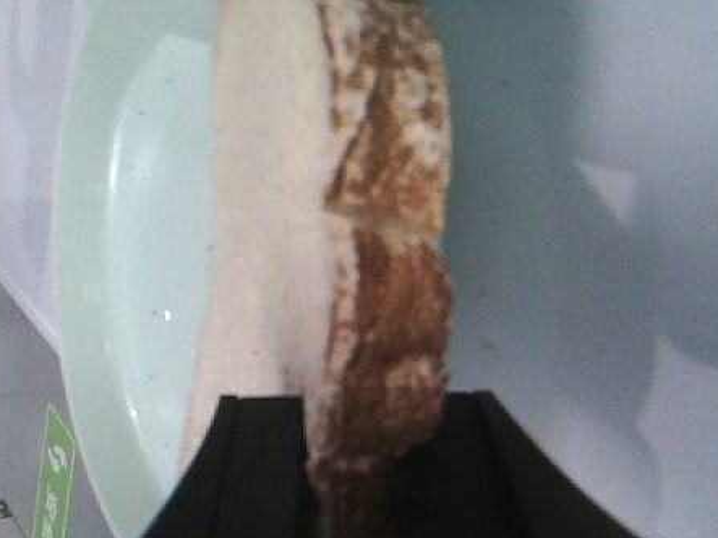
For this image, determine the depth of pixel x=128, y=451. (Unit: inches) 10.5 in
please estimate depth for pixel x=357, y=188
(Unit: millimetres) 109 mm
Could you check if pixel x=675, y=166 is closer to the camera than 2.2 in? no
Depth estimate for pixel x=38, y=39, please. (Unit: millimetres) 367 mm
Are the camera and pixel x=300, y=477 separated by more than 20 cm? no
